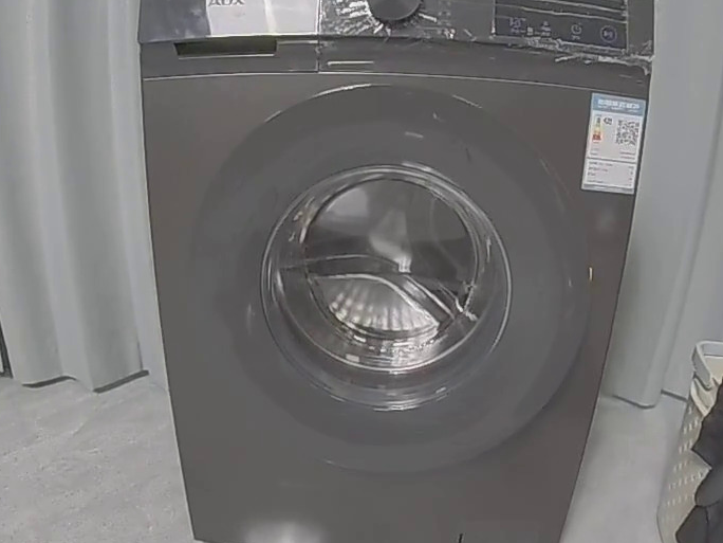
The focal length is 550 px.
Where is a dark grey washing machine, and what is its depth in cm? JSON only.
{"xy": [389, 161], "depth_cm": 59.8}
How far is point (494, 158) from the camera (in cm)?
58.6
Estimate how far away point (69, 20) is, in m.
1.00
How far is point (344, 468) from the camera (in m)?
0.76
